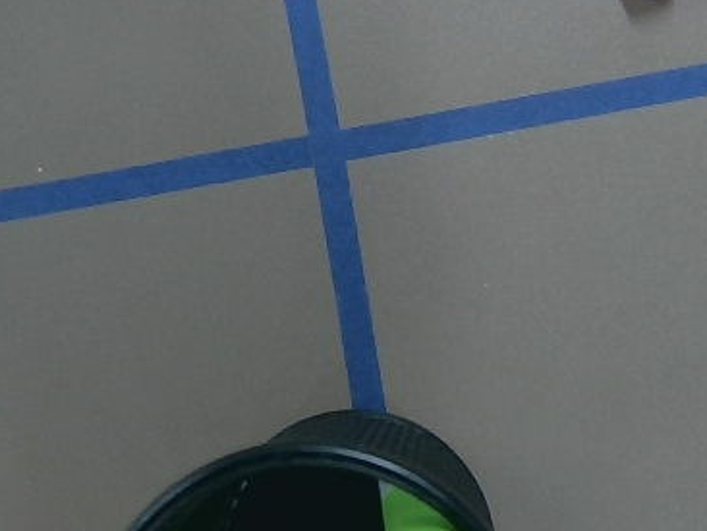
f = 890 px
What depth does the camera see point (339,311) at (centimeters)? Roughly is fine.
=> 28 centimeters
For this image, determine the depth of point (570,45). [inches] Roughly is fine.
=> 11 inches
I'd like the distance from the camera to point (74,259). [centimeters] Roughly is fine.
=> 28 centimeters
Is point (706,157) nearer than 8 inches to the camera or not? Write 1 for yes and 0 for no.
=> 0
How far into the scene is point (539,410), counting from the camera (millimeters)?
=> 268 millimeters
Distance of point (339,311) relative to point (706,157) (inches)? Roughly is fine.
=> 5 inches
